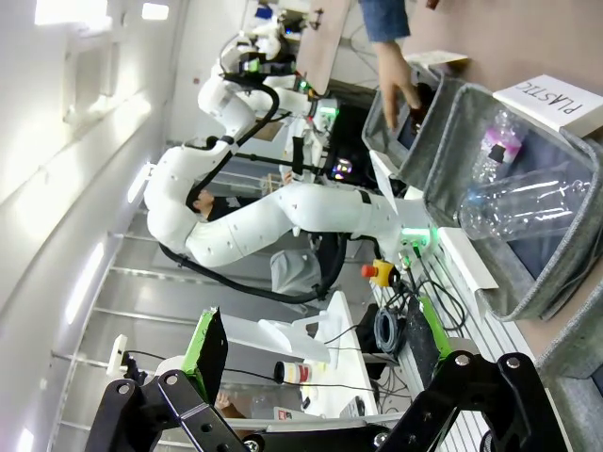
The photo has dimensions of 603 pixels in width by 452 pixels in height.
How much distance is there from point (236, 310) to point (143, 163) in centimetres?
214.1

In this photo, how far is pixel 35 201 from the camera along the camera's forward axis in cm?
174.0

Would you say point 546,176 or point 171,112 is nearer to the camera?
point 546,176

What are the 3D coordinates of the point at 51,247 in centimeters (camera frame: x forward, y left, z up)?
(205.7, 190.2, -11.2)

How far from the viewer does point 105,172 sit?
2.831m

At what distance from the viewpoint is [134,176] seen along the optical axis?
357.0cm

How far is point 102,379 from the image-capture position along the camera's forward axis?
2.379 meters

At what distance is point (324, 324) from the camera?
118.9 centimetres

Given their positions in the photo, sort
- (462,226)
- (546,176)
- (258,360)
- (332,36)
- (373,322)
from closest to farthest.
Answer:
(546,176) → (462,226) → (373,322) → (332,36) → (258,360)

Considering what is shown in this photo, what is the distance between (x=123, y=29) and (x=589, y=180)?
3241mm

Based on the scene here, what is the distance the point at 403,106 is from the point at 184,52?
13.586 feet

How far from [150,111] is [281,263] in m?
2.517

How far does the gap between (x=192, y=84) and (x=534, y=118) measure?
15.098ft

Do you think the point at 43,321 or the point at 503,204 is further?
the point at 43,321

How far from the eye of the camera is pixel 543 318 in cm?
33.7

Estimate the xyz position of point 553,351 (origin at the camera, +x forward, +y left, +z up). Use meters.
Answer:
(0.246, -0.231, -0.112)

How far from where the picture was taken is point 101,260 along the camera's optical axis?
9.541 ft

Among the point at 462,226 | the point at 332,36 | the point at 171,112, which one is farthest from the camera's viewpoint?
the point at 171,112

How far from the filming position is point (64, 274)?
2294 mm

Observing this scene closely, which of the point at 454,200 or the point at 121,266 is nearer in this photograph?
the point at 454,200

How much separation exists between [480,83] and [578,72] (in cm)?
21.5

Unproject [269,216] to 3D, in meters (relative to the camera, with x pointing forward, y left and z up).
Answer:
(0.774, 0.082, 0.036)

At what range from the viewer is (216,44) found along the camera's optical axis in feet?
12.489
